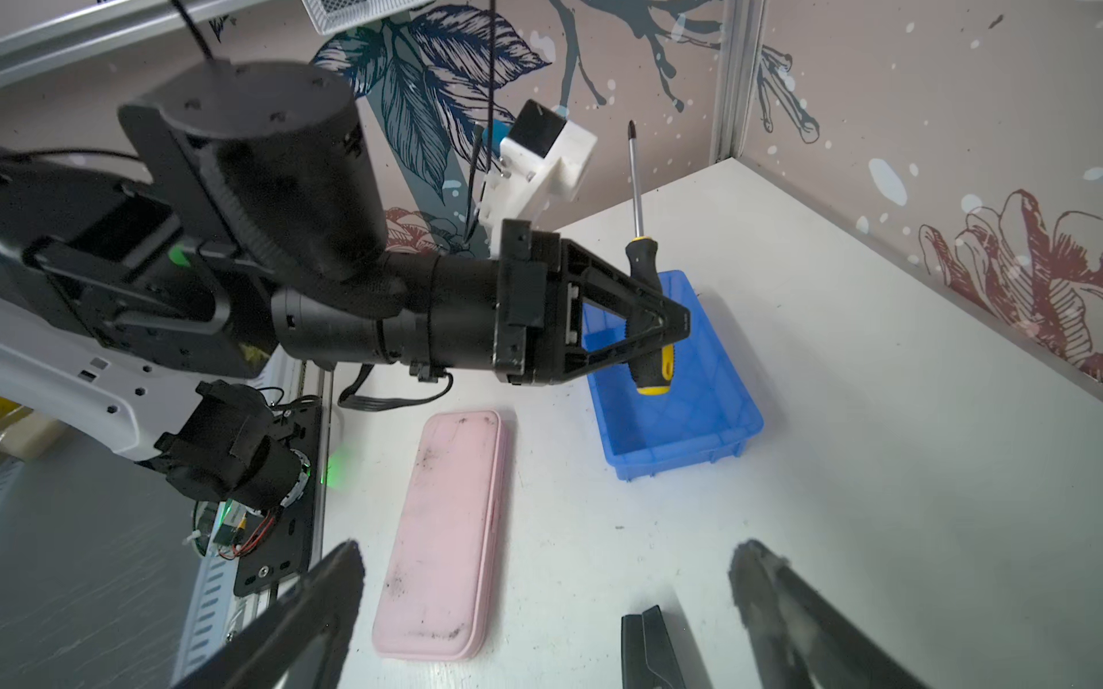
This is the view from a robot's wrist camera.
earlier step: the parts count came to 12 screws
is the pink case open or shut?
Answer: shut
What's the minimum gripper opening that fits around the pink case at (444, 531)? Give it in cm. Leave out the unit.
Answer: 9.5
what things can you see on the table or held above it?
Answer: screwdriver, blue tray, pink case, black object
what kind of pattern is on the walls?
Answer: leaves, flowers and pale spots
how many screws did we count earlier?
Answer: the earlier count was 12 screws.
